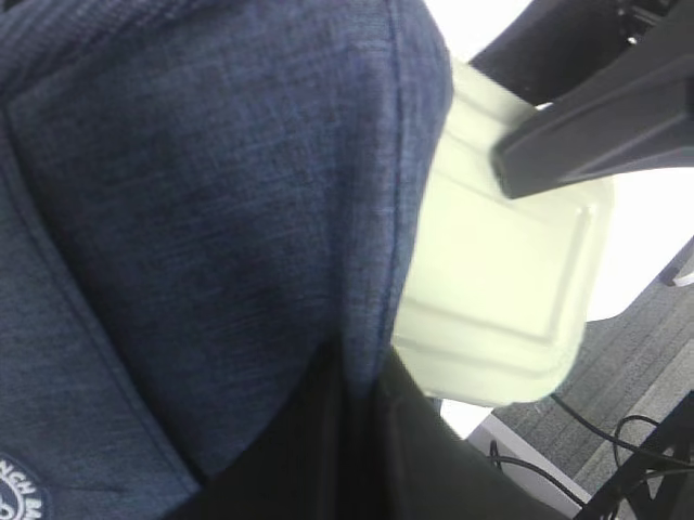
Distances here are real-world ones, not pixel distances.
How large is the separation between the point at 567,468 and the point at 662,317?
46.2 centimetres

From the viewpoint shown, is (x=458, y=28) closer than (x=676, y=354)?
Yes

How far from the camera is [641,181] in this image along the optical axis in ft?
1.524

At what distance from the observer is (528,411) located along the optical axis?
1261mm

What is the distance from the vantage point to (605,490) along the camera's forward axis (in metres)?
0.548

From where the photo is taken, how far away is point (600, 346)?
1.329 metres

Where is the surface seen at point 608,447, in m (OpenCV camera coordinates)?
(0.631, 0.495, 1.295)

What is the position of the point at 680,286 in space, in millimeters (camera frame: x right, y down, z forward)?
(876, 116, 1412)

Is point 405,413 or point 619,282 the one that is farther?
point 619,282

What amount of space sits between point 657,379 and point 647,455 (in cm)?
99.8

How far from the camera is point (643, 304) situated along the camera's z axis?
1.380 m

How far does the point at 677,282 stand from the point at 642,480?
106.3cm

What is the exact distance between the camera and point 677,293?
4.622ft

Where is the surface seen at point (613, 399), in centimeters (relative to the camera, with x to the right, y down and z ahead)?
(65.2, 38.4, 131.6)

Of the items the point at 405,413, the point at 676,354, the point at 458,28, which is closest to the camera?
the point at 405,413

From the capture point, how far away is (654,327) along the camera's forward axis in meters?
1.376

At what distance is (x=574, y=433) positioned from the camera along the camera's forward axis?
1.279 metres

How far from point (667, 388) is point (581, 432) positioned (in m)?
0.271

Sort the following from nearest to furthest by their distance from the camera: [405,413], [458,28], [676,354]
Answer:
[405,413], [458,28], [676,354]

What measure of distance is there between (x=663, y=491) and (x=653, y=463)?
0.025m

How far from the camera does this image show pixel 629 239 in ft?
1.522

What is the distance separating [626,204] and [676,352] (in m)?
1.143

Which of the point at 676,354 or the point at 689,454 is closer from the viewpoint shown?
the point at 689,454
